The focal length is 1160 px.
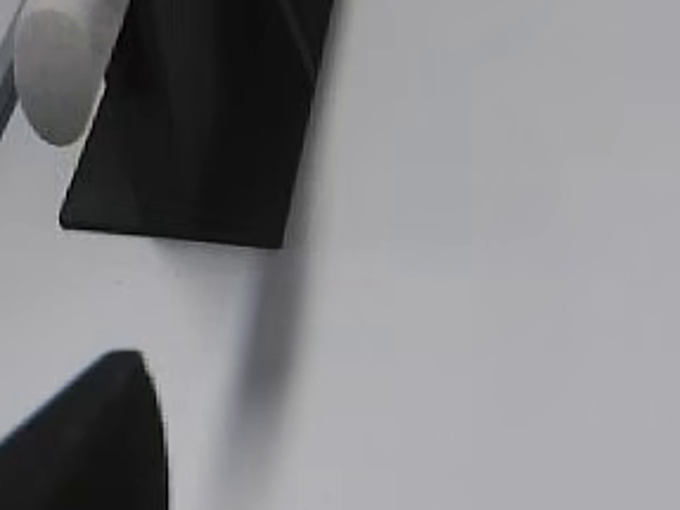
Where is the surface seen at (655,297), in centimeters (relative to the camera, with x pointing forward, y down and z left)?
(40.1, 1.5, -11.1)

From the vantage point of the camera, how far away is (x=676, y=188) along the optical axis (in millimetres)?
428

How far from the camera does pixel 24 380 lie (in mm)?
389

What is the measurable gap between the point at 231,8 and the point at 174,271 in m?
0.09

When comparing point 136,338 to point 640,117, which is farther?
point 640,117

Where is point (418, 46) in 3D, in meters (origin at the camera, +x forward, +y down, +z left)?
(0.472, -0.085, -0.032)

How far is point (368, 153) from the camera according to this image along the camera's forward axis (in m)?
0.44

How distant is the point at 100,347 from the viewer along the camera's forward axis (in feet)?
1.30

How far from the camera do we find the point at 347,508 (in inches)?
14.22

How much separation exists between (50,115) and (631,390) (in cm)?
21.0

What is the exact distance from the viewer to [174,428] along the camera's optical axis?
0.38 meters

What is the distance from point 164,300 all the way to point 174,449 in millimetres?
55

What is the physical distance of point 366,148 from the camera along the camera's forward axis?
442 mm

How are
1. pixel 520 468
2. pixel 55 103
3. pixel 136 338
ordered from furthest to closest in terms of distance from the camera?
pixel 136 338
pixel 520 468
pixel 55 103

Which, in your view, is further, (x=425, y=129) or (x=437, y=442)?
(x=425, y=129)

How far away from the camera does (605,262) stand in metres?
0.41

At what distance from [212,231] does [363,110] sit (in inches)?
3.15

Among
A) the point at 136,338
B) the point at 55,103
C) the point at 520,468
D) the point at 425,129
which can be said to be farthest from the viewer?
the point at 425,129

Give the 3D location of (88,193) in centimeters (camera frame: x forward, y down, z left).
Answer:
(42.8, -2.2, 8.9)

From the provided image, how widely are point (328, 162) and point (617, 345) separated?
12.8 centimetres

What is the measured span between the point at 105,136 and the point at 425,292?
0.442 ft

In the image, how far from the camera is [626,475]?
364 millimetres

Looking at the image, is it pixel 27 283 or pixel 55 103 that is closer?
pixel 55 103
